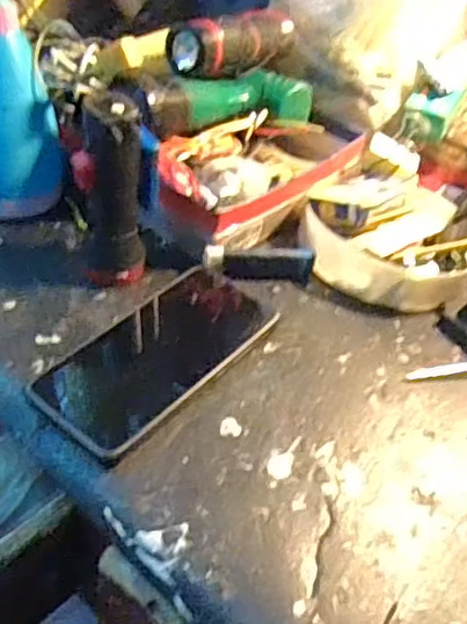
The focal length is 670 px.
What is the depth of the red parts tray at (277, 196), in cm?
53.5
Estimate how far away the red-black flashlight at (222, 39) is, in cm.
53.4
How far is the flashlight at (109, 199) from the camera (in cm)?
44.6
